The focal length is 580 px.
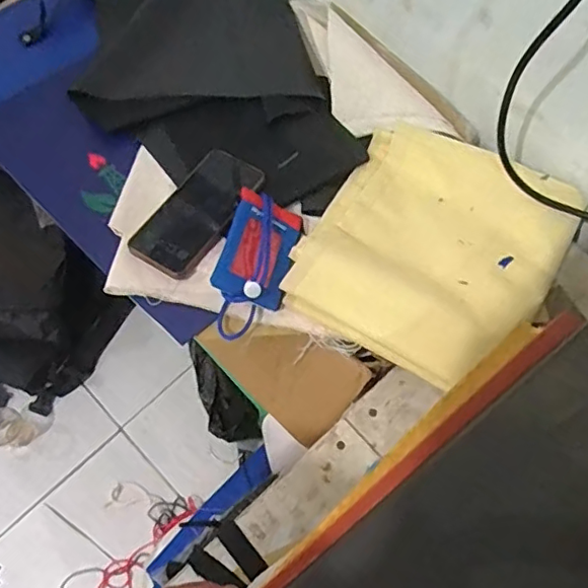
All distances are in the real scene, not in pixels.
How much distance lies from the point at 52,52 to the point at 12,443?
757 millimetres

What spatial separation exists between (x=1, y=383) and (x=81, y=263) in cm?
29.2

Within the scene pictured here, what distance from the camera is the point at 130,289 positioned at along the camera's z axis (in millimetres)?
619

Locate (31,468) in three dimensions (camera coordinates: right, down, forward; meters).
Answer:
(-0.523, 0.349, 1.138)

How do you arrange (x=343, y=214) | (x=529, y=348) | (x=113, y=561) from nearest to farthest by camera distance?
(x=529, y=348) < (x=343, y=214) < (x=113, y=561)

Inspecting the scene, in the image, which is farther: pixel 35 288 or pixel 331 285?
pixel 35 288

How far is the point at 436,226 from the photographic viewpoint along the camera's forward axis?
0.665m

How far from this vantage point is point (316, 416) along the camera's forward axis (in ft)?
2.161

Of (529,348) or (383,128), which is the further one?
(383,128)

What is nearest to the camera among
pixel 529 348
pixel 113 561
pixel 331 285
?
pixel 529 348

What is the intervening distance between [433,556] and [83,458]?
3.061 feet

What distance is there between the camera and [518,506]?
16.21 inches

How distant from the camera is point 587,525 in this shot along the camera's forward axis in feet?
1.332

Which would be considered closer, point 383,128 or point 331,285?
point 331,285

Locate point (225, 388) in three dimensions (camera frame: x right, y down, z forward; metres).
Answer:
(-0.138, 0.191, 1.169)

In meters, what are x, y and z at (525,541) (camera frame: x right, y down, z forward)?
(0.159, 0.170, 0.401)

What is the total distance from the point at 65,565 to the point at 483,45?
109.5 centimetres

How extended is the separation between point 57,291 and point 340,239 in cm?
74.1

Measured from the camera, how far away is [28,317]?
112.4 cm

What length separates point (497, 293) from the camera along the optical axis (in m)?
0.604

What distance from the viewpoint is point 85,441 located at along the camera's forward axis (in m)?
1.167

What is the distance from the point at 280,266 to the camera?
618 mm

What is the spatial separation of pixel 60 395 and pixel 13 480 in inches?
7.26
